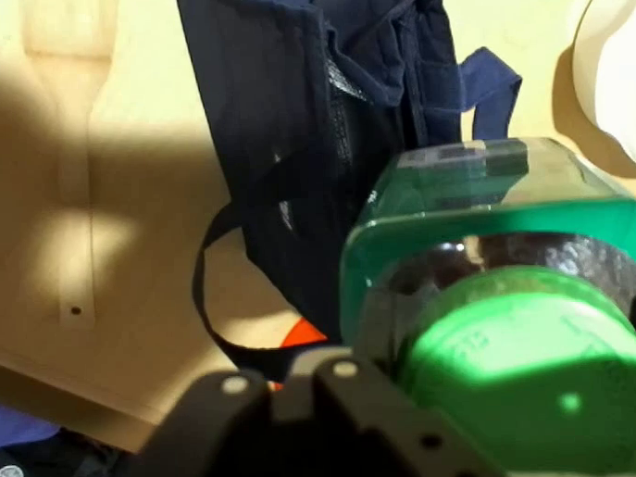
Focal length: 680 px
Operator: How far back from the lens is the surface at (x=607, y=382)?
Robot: 130 mm
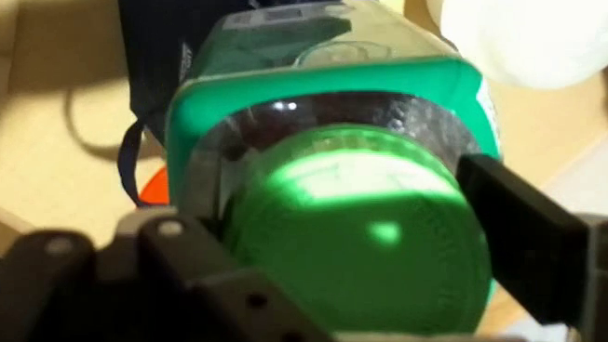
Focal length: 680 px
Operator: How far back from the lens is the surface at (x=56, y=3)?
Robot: 610 mm
